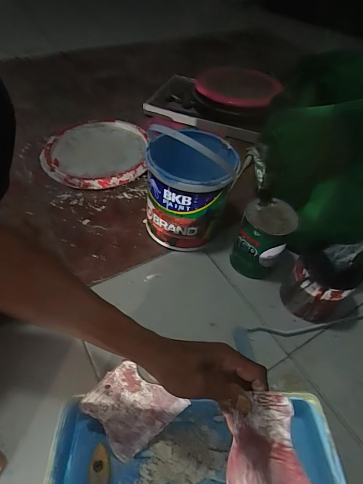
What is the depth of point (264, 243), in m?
0.558
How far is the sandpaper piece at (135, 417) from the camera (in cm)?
41.1
